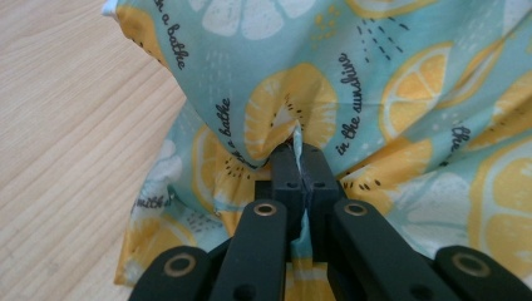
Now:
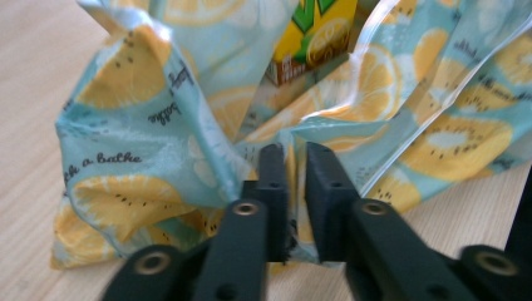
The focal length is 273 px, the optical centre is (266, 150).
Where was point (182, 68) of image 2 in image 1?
moved
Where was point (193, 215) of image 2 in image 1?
hidden
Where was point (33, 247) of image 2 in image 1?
[64, 224]
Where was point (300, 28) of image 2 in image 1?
out of view
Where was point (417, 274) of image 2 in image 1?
on the gripper
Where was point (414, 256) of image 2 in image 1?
on the gripper
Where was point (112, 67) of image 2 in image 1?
moved
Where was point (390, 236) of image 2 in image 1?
on the gripper
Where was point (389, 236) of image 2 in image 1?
on the gripper
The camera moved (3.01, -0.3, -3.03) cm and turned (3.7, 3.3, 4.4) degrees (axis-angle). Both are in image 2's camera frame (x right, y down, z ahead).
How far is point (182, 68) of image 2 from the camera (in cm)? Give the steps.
In image 1: it moved, so can't triangulate
Depth ≈ 8.0 cm
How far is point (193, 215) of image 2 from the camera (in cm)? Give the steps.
In image 1: hidden, so can't triangulate
Depth ≈ 12.2 cm
